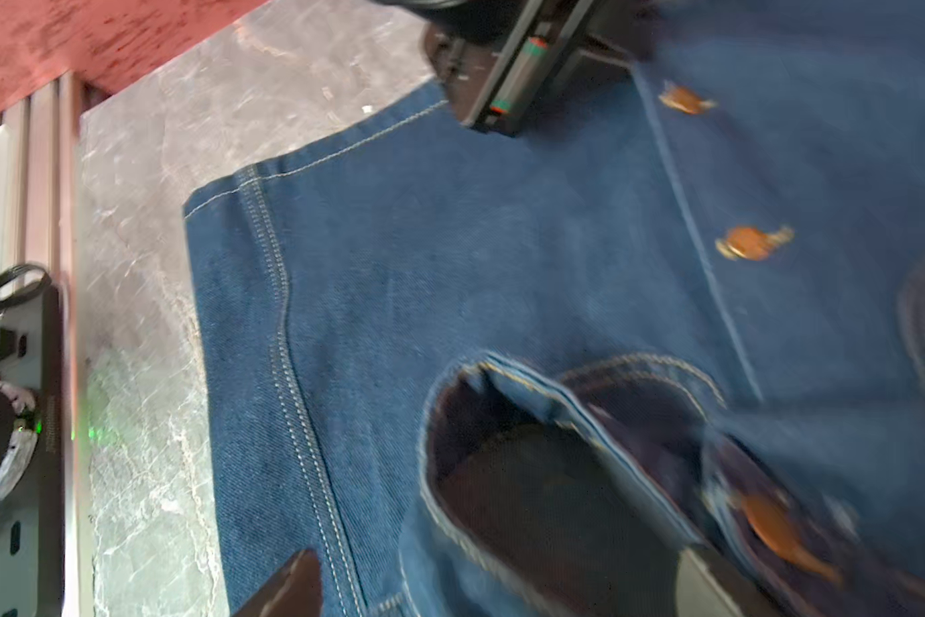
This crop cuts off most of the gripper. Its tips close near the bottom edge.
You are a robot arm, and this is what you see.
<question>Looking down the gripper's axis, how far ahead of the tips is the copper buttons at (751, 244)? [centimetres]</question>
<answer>About 12.0 centimetres along the axis.</answer>
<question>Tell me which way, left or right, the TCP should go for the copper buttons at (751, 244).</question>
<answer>Pretty sure it's right.</answer>
